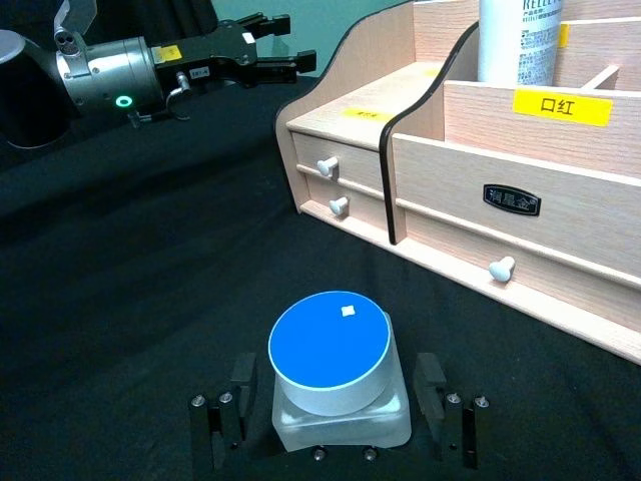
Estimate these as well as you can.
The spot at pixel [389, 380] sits 6.6 in from the camera.
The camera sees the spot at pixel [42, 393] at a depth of 10.0 in.
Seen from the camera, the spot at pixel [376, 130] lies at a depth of 10.8 in.
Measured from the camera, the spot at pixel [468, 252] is 10.0 in away.
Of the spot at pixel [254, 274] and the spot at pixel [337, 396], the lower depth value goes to the spot at pixel [337, 396].
